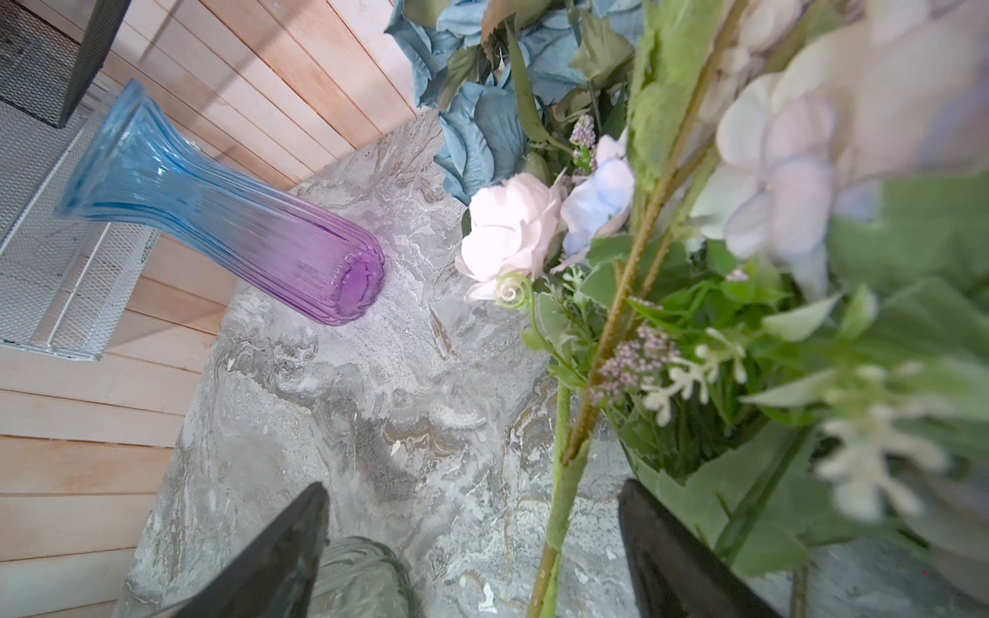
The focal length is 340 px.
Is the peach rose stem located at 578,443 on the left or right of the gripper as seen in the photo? Right.
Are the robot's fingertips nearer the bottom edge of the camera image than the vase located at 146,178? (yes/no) Yes.
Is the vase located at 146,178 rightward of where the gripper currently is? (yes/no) No.
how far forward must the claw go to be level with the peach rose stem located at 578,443 1.9 centimeters.
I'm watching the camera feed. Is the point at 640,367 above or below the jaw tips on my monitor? Above.
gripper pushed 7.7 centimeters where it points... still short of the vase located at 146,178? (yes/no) Yes.
